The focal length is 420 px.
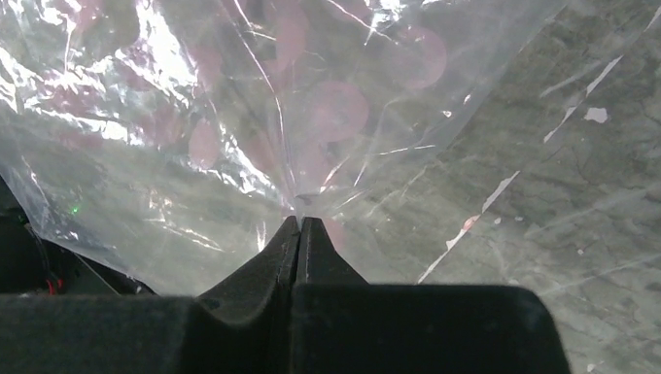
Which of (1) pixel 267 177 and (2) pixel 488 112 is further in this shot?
(1) pixel 267 177

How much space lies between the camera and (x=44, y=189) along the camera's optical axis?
0.31 metres

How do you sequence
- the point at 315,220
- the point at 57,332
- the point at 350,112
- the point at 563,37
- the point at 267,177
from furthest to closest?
the point at 267,177
the point at 350,112
the point at 563,37
the point at 315,220
the point at 57,332

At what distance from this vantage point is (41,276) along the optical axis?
1.036ft

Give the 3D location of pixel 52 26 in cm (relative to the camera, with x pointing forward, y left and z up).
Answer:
(26.9, 18.4, 10.6)

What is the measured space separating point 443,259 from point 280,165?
99 mm

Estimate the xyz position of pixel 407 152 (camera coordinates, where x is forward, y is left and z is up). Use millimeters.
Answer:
(205, -37, 17)

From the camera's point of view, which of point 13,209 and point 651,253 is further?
point 13,209

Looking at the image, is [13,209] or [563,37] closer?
[563,37]

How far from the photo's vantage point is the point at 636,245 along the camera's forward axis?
18.0cm

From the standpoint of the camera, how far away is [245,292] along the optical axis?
0.08 meters

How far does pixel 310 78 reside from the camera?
212 millimetres

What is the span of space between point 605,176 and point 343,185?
0.383 feet

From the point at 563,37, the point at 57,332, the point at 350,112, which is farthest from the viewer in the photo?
the point at 350,112

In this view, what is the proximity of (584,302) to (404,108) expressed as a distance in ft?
0.40

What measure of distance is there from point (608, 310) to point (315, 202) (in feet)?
0.48

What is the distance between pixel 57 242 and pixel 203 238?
0.13 m

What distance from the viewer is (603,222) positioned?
7.17 inches

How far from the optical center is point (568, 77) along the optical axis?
17.1 cm

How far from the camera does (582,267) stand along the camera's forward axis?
19.0cm

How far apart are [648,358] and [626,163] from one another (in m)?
0.09

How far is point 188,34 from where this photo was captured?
0.23 m

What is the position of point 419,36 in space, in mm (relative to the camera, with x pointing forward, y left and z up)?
(188, -40, 68)
